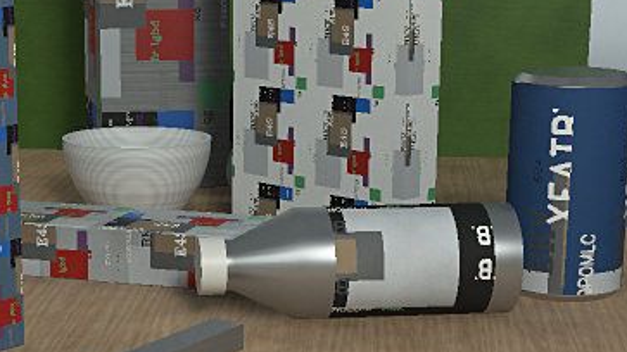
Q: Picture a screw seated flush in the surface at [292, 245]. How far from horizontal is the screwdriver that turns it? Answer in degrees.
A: roughly 29 deg
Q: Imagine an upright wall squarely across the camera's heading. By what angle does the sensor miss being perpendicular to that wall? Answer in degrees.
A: roughly 80 deg
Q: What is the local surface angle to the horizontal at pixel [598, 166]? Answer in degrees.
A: roughly 90 deg
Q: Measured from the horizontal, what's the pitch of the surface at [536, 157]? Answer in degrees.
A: roughly 90 deg
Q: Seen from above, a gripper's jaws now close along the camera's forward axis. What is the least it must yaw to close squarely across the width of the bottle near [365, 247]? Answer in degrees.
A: roughly 11 deg
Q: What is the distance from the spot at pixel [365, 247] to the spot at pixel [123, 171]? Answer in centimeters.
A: roughly 29.3 centimetres
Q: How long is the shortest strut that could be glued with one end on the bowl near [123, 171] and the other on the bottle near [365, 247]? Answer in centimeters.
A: roughly 22.3 centimetres
